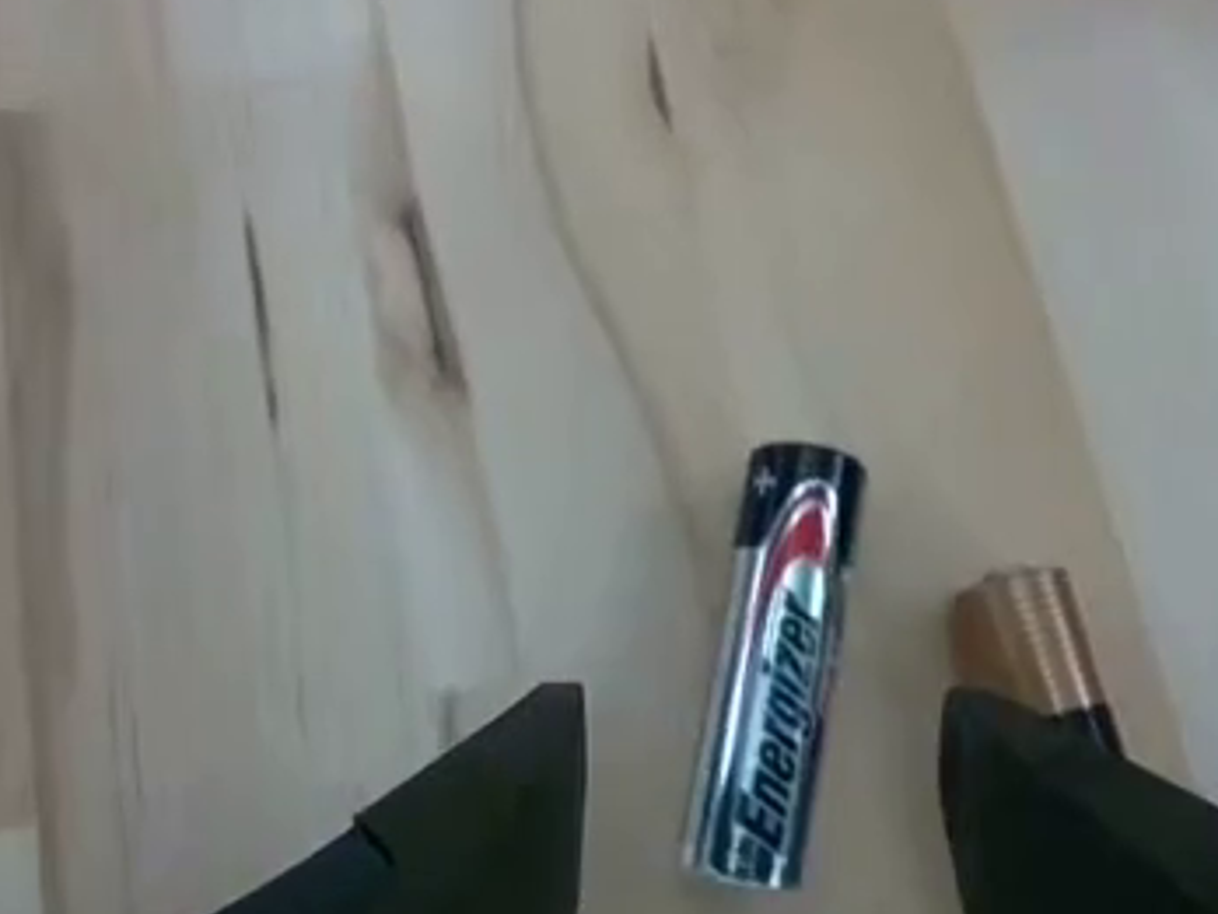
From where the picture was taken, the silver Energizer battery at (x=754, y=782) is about 120 millimetres away.
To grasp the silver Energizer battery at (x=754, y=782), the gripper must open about 12 millimetres.
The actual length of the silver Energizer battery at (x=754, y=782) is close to 48 millimetres.
